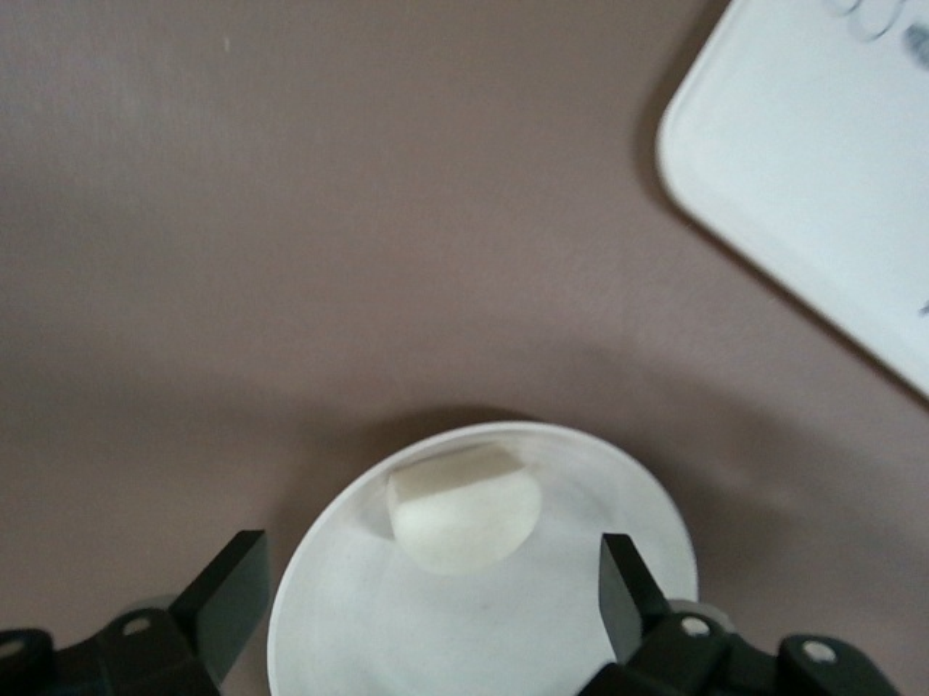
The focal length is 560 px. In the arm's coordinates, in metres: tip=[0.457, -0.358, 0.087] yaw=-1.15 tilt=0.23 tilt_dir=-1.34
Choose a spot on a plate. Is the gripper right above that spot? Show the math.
Plate: pixel (349, 609)
Spot straight below the gripper: (401, 470)
Error right in the image ≈ -0.026 m
Error up in the image ≈ -0.065 m
Image right, in the arm's axes = (cos(yaw), sin(yaw)) = (cos(-1.15), sin(-1.15)) = (0.408, -0.913)
Image up, in the arm's axes = (-sin(yaw), cos(yaw)) = (0.913, 0.408)
Move = error right × image right + error up × image up = -0.026 × (0.408, -0.913) + (-0.065) × (0.913, 0.408) = (-0.070, -0.003) m
New position = tip + move = (0.457, -0.358) + (-0.070, -0.003) = (0.387, -0.361) m
Distance to move = √((-0.070)² + (-0.003)²) = 0.070 m
Lined up (within 0.02 m)? 0.070 ≥ 0.02, so no
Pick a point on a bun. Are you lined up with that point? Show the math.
Bun: pixel (465, 505)
Spot straight below the gripper: (401, 470)
Error right in the image ≈ 0.029 m
Error up in the image ≈ -0.019 m
Image right, in the arm's axes = (cos(yaw), sin(yaw)) = (cos(-1.15), sin(-1.15)) = (0.408, -0.913)
Image up, in the arm's axes = (-sin(yaw), cos(yaw)) = (0.913, 0.408)
Move = error right × image right + error up × image up = 0.029 × (0.408, -0.913) + (-0.019) × (0.913, 0.408) = (-0.006, -0.034) m
New position = tip + move = (0.457, -0.358) + (-0.006, -0.034) = (0.451, -0.392) m
Distance to move = √((-0.006)² + (-0.034)²) = 0.035 m
Lined up (within 0.02 m)? 0.035 ≥ 0.02, so no
